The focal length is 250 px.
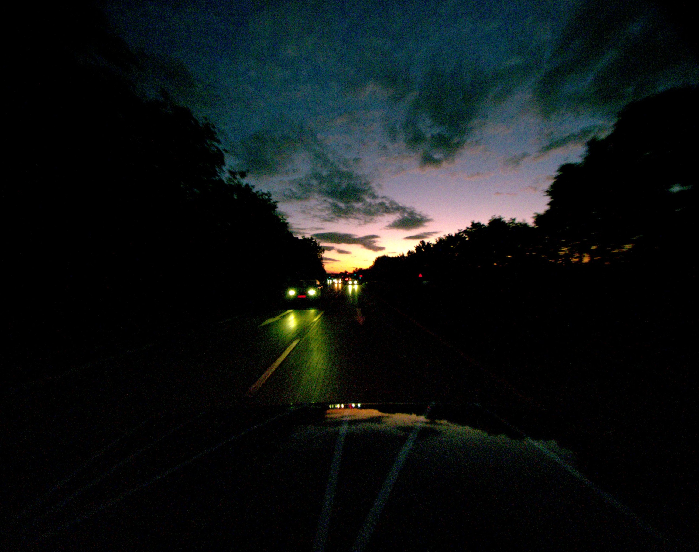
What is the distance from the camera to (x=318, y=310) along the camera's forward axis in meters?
13.3

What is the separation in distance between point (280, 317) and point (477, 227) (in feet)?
106

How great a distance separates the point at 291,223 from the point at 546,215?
3102cm

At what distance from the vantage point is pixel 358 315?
11104 mm

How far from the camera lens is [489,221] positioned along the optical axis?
31.9 metres

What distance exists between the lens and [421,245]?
5969cm

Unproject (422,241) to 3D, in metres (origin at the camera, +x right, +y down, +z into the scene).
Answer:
(17.47, -9.08, 59.67)

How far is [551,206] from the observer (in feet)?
68.1

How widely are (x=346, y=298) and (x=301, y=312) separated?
27.5 feet

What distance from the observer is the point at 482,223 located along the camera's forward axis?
3424cm

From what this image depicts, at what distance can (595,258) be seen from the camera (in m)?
18.7

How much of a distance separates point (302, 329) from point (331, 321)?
5.48 feet

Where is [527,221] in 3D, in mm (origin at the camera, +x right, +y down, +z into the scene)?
(17281, -5616, 24071)

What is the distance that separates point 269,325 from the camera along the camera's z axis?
9.28 m

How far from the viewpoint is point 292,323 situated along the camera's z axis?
956 centimetres

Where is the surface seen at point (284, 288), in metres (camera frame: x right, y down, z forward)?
(-10.81, 1.56, 39.78)
